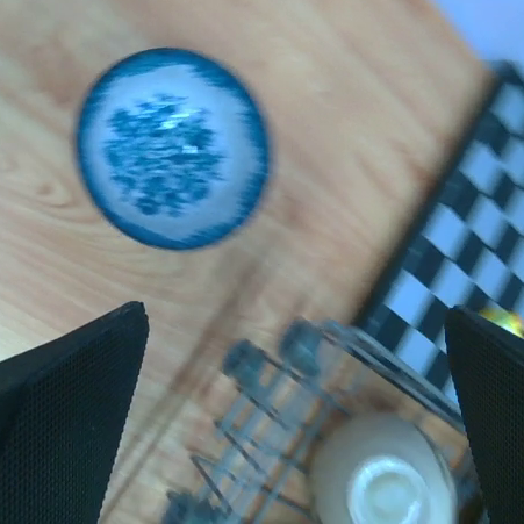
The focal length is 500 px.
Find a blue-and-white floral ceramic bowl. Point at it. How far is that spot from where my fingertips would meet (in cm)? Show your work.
Where the fingertips would meet: pixel (293, 312), depth ≈ 14.9 cm
Blue-and-white floral ceramic bowl: pixel (172, 128), depth ≈ 33.8 cm
Forward = object depth − fingertip depth = 33.8 − 14.9 = 18.9 cm
Right of the fingertips ≈ -8.2 cm
Down from the fingertips ≈ -10.1 cm
Straight-line distance = √(forward² + right² + down²) = √(18.9² + (-8.2)² + (-10.1)²) = 22.9 cm
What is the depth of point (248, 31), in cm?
37.3
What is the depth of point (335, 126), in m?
0.413
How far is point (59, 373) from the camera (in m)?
0.094
